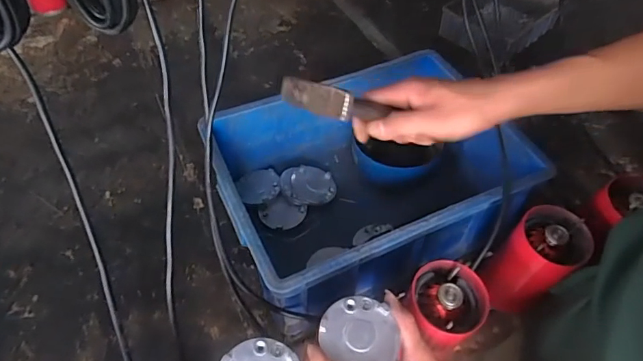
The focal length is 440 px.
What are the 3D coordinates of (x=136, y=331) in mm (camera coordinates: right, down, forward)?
(-243, 198, 580)

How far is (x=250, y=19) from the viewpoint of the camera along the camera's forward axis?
1064 mm

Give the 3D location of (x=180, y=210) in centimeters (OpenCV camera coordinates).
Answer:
(-22.5, 4.8, 70.3)

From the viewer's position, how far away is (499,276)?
0.569 metres

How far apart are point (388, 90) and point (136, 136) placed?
56.5cm

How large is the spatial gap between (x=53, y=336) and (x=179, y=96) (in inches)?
18.71

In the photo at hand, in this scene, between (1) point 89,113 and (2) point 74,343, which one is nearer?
(2) point 74,343

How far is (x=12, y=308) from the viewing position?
1.977ft

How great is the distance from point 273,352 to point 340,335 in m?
0.063

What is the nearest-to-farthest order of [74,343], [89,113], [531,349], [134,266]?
[531,349], [74,343], [134,266], [89,113]

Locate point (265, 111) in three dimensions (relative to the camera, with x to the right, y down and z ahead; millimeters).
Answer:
(-84, -102, 654)

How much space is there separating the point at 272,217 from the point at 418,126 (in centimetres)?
33.9

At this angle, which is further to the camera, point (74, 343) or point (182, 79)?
point (182, 79)

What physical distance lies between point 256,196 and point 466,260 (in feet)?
1.088

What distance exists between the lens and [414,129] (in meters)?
0.404

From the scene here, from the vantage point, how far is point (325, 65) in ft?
3.202

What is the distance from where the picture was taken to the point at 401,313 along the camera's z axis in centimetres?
42.1

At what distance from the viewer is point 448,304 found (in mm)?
444

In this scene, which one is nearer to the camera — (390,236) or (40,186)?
(390,236)

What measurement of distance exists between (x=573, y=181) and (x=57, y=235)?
84.9 centimetres

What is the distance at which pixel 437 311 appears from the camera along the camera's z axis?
46.2 cm

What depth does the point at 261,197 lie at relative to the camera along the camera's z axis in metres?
0.690

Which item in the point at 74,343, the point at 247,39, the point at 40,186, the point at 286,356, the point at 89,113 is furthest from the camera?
the point at 247,39
